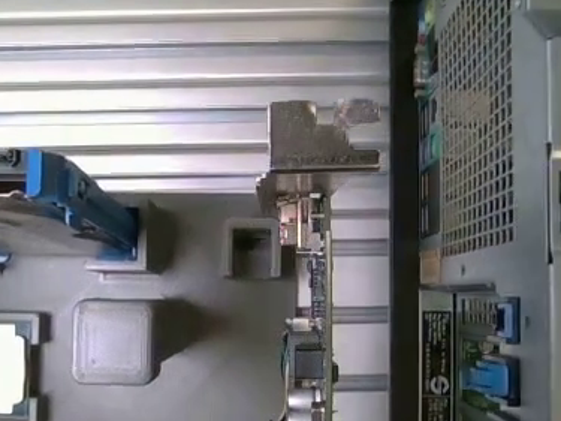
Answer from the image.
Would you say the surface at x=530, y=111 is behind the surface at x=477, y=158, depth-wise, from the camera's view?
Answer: Nope.
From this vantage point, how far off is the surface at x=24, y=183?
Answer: ~7.5 inches.
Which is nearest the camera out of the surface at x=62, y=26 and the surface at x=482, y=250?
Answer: The surface at x=482, y=250.
